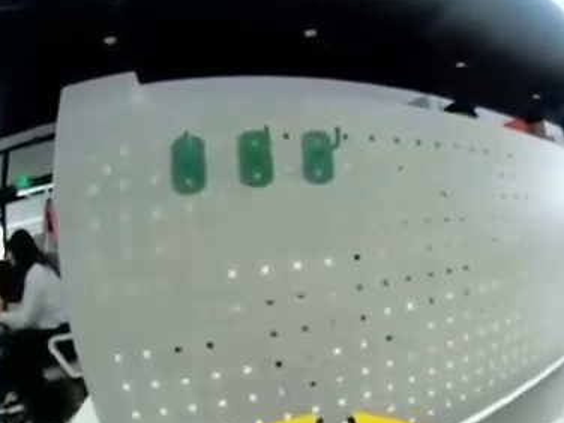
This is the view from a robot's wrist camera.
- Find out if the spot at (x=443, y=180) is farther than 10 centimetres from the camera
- yes
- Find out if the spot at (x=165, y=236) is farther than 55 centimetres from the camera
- no
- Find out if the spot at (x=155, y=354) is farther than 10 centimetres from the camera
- yes
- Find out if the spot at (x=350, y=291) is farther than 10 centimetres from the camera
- yes
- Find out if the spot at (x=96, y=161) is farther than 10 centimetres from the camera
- yes
